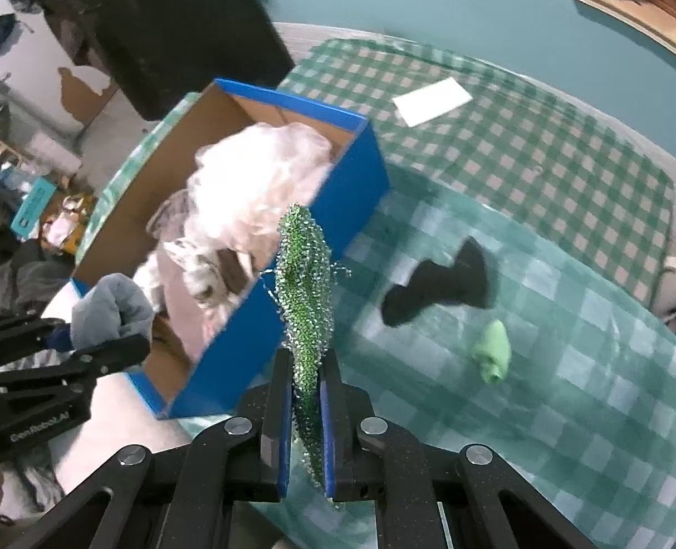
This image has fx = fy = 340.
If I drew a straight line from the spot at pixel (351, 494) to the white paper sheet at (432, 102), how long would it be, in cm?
90.3 centimetres
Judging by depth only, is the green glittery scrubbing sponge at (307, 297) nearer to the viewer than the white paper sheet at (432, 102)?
yes
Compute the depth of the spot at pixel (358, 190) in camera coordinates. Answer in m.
0.307 metres
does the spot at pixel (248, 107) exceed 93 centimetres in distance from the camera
no
